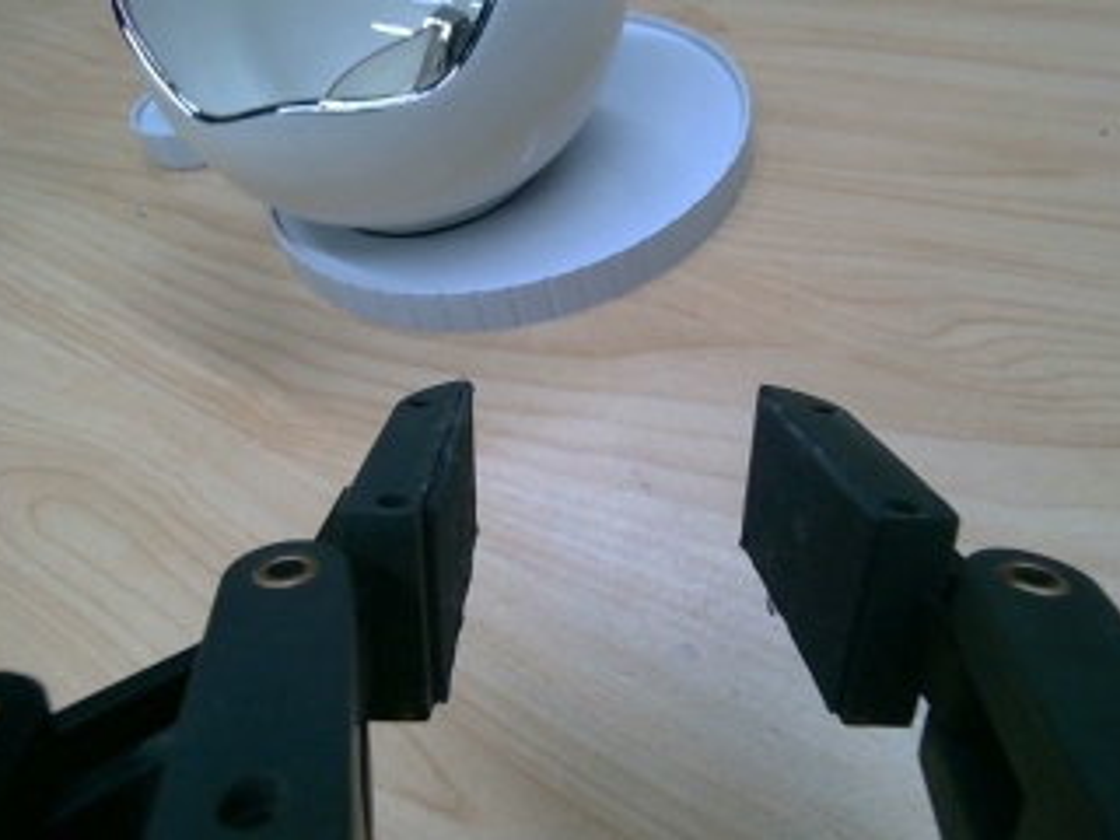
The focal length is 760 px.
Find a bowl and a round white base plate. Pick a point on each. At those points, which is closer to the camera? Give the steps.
Bowl: pixel (376, 113), depth ≈ 17.4 cm
Round white base plate: pixel (617, 211), depth ≈ 22.3 cm
Compare the depths: 17.4 < 22.3
Closer to the camera: bowl
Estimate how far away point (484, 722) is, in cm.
15.4
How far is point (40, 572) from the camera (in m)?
0.195
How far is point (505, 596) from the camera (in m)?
0.170
